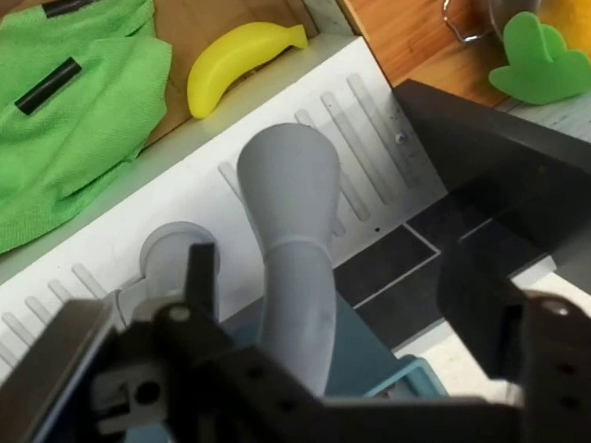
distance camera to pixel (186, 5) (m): 0.383
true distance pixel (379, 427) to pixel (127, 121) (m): 0.310
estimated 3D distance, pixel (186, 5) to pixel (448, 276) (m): 0.295
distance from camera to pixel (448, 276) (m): 0.169
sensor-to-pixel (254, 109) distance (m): 0.330
